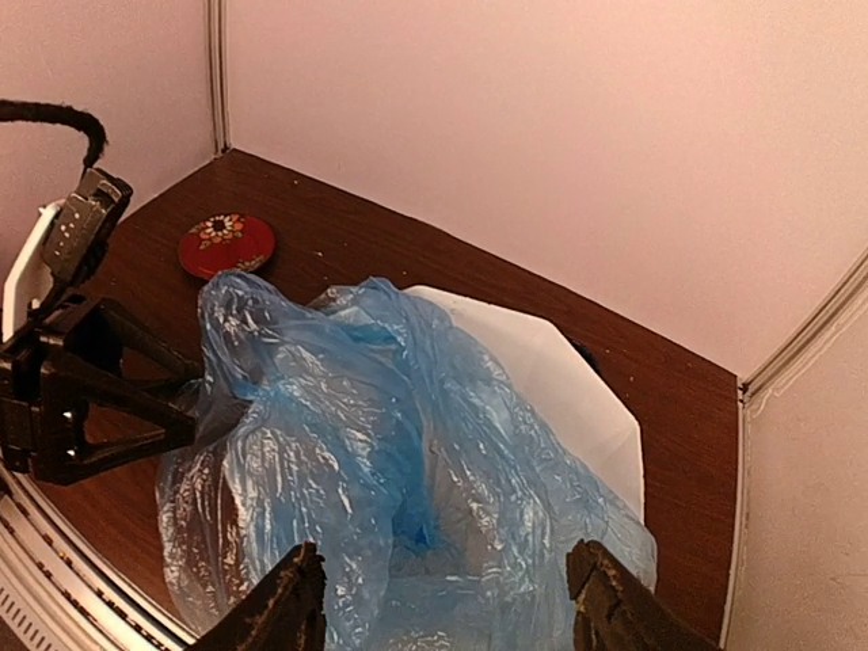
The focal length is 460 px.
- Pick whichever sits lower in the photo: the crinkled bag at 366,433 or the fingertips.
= the fingertips
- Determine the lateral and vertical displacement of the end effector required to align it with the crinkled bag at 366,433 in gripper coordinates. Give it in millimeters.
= 34 left, 34 down
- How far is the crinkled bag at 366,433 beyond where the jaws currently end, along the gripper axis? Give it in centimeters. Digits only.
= 9.6
